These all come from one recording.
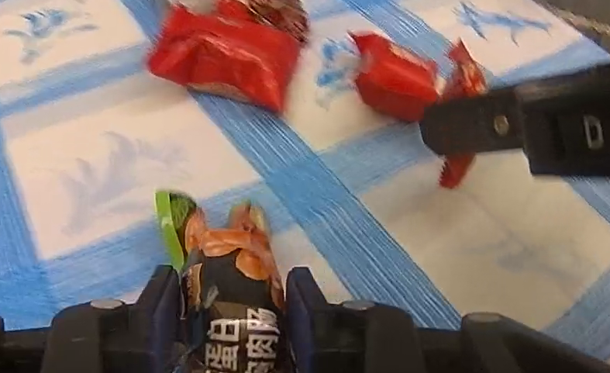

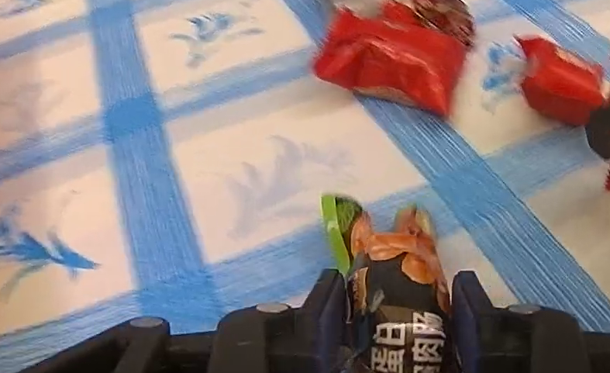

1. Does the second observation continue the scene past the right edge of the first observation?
No
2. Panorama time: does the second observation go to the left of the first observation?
Yes
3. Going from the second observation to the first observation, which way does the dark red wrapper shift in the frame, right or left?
Left
